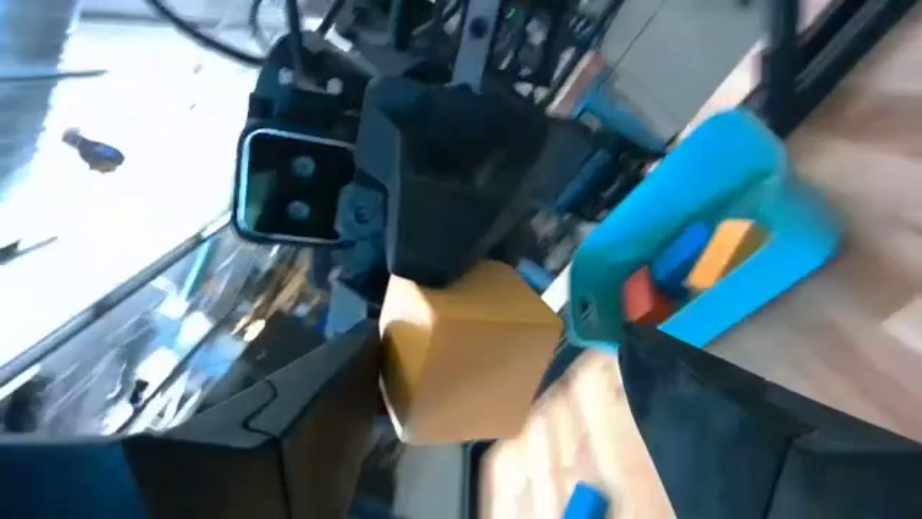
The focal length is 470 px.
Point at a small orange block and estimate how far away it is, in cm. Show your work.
Position in the image: (738, 238)
Edges: (688, 286), (752, 222)
Span in the image = √((752 − 688)² + (286 − 222)²) = 91 px
True span ≈ 6.6 cm
Depth = focal length × true span / span in the image = 470 × 6.6 / 91 = 34.1 cm
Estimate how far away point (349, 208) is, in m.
0.179
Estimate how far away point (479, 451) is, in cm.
60.3
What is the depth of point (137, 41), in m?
2.981
